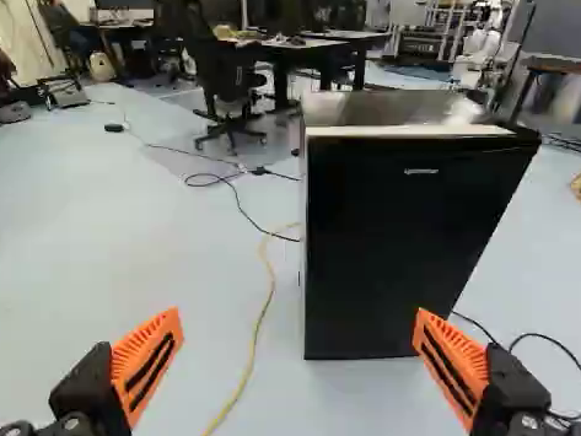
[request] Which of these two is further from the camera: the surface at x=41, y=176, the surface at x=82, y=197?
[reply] The farther one is the surface at x=41, y=176.
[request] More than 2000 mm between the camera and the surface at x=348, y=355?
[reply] No
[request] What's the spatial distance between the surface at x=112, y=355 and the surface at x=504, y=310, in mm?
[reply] Straight line: 1502 mm.
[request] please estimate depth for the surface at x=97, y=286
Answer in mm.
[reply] Depth: 1346 mm.
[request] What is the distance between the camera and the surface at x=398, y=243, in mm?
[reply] Maybe 717 mm.
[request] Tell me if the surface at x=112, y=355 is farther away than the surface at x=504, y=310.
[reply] No
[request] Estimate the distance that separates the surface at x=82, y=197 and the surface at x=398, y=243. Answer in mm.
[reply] roughly 2168 mm
